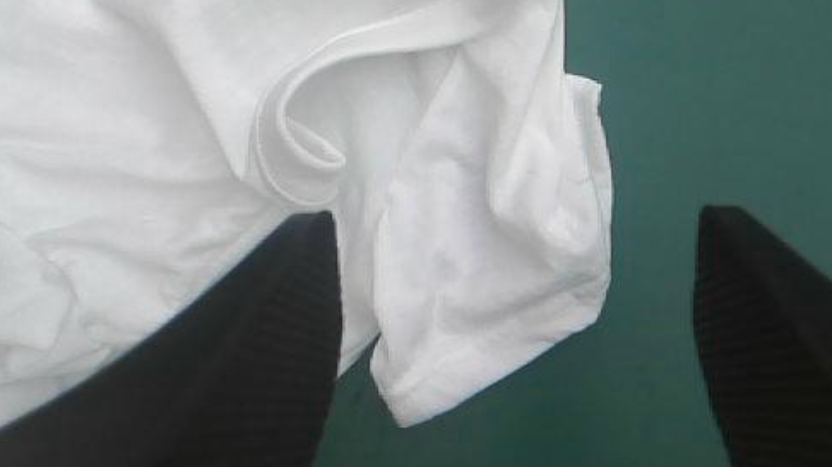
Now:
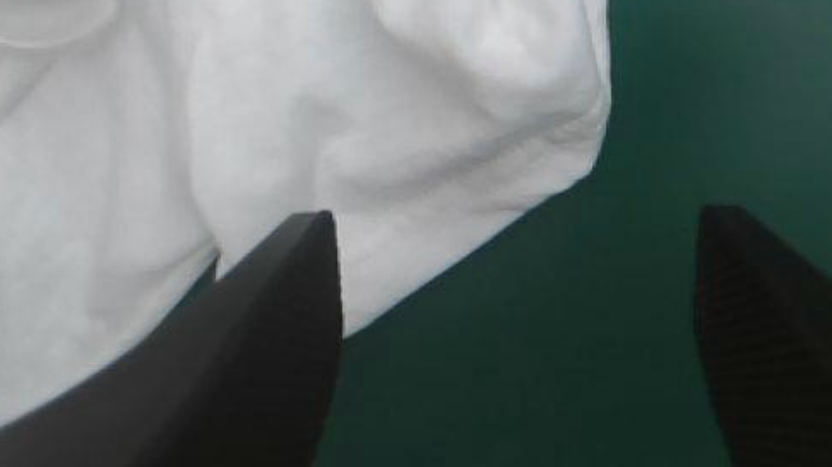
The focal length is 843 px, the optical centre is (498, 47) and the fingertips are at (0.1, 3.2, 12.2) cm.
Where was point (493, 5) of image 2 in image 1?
[554, 209]
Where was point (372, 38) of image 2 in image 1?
[478, 225]
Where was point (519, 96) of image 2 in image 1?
[567, 258]
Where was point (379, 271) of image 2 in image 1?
[463, 373]
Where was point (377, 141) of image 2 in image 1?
[476, 285]
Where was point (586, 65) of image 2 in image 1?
[601, 248]
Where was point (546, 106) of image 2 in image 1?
[580, 268]
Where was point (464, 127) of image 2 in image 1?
[532, 276]
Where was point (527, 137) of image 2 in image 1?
[564, 290]
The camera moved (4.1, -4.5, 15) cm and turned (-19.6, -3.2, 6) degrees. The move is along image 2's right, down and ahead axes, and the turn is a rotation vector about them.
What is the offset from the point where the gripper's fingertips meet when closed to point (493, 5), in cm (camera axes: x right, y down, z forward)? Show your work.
Same point in image 1: (554, 209)
Lens distortion: small
With the camera's turn undone = (554, 209) rotated by (19.6, 3.2, -6) degrees = (603, -91)
Parallax in x = 603 − 493 = 110 px
Pixels from centre = 603 − 498 = 105 px
Depth = (focal length × move right − pixels from centre × move ahead) / parallax = (843 × 4.1 − 105 × 15) / 110 = (3456.3 − 1575) / 110 = 1881.3 / 110 = 17.1 cm
Right of the camera = (x − centre x) × depth / focal length = (493 − 498) × 17.1 / 843 = -0.1 cm
Down from the camera = (y − centre y) × depth / focal length = (5 − 47) × 17.1 / 843 = -0.9 cm
Offset = (right, down, depth) − fingertips = (-0.1, -0.9, 17.1) − (0.1, 3.2, 12.2) = (-0.2, -4.1, 4.9) cm
Is that point where the fingertips would close? no
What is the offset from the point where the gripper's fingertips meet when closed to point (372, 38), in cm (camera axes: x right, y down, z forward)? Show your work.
Same point in image 1: (478, 225)
Lens distortion: small
With the camera's turn undone = (478, 225) rotated by (19.6, 3.2, -6) degrees = (529, -68)
Parallax in x = 529 − 372 = 157 px
Pixels from centre = 529 − 498 = 31 px
Depth = (focal length × move right − pixels from centre × move ahead) / parallax = (843 × 4.1 − 31 × 15) / 157 = (3456.3 − 465) / 157 = 2991.3 / 157 = 19.1 cm
Right of the camera = (x − centre x) × depth / focal length = (372 − 498) × 19.1 / 843 = -2.9 cm
Down from the camera = (y − centre y) × depth / focal length = (38 − 47) × 19.1 / 843 = -0.2 cm
Offset = (right, down, depth) − fingertips = (-2.9, -0.2, 19.1) − (0.1, 3.2, 12.2) = (-3.0, -3.4, 6.9) cm
Is that point where the fingertips would close? no
